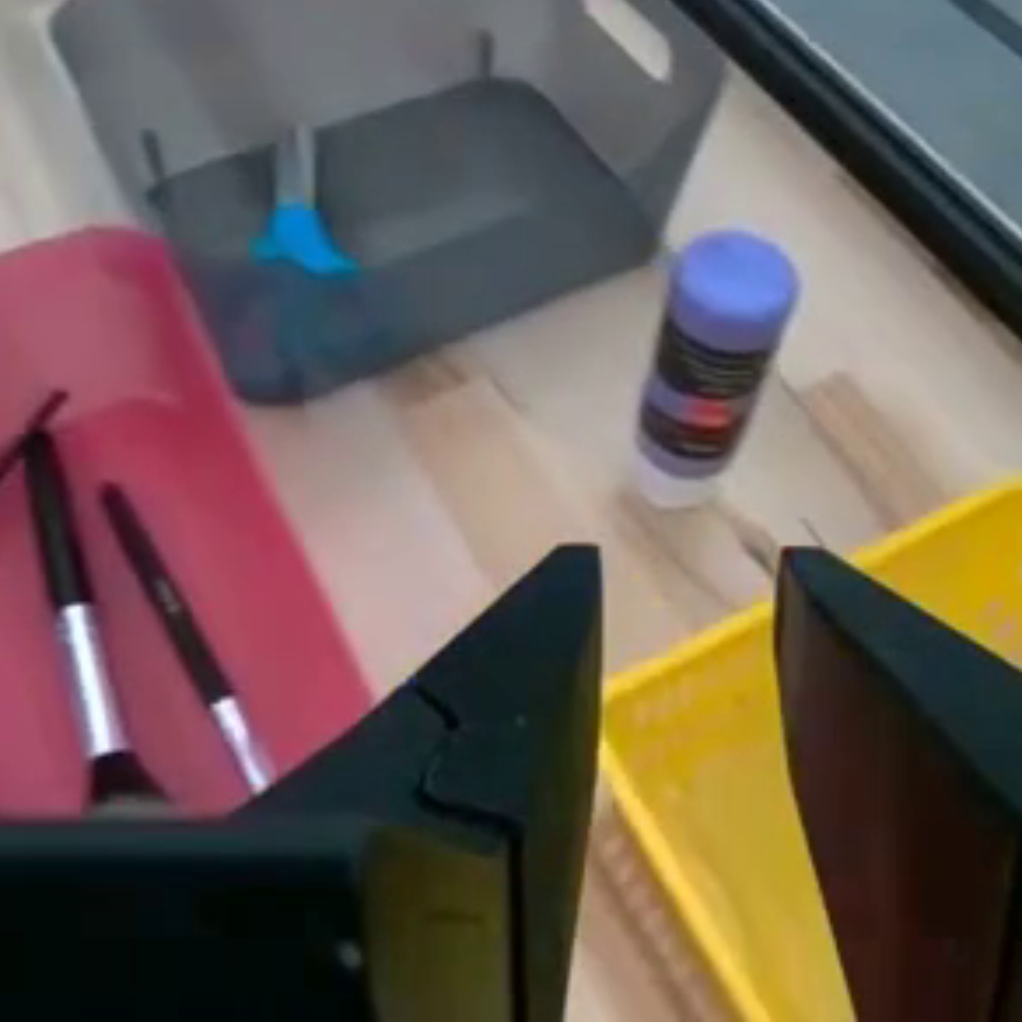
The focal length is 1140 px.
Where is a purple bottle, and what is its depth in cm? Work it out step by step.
Pixel: (712, 365)
Endpoints: (654, 357), (763, 381)
Apparent size = √((763 − 654)² + (381 − 357)²) = 112 px
Physical size ≈ 3.1 cm
Distance from the camera = focal length × physical size ÷ apparent size = 1140 × 3.1 ÷ 112 = 31.6 cm
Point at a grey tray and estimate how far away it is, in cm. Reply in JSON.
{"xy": [512, 22], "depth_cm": 47.3}
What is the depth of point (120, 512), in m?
0.34
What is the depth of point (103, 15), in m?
0.38
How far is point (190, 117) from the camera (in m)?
0.43
